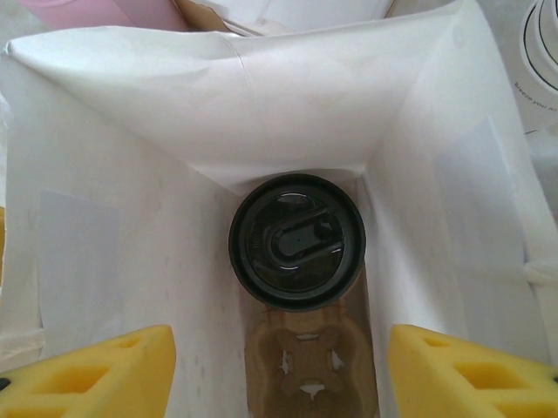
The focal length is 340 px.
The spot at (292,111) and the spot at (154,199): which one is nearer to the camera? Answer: The spot at (292,111).
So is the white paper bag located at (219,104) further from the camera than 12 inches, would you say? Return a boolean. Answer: False
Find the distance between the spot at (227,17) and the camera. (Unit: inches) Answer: 12.9 inches.
